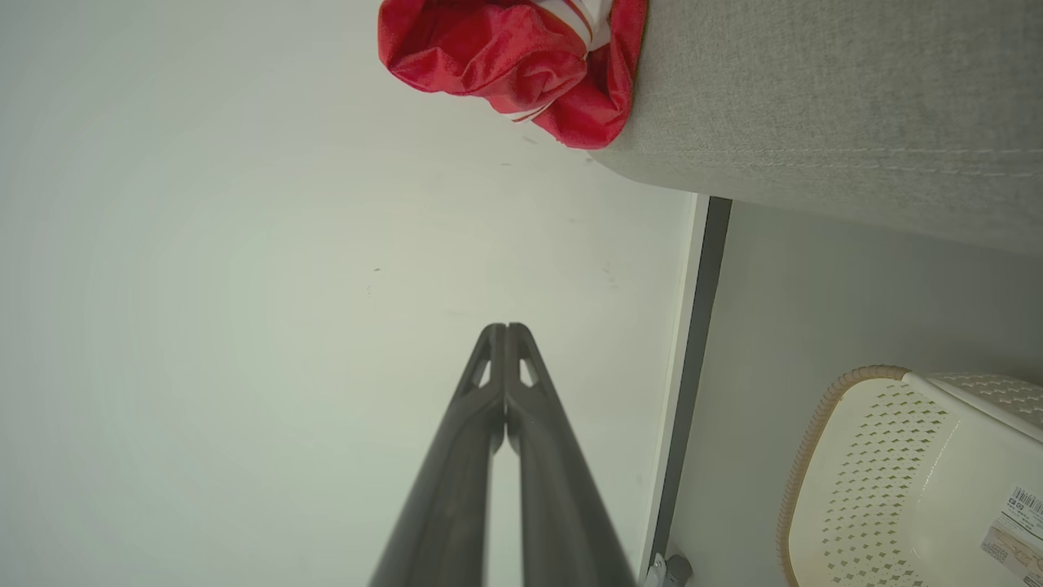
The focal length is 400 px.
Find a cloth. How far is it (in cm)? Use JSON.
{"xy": [538, 55], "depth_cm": 20.5}
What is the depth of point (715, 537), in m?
0.794
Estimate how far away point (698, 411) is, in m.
0.820
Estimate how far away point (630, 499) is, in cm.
94.2
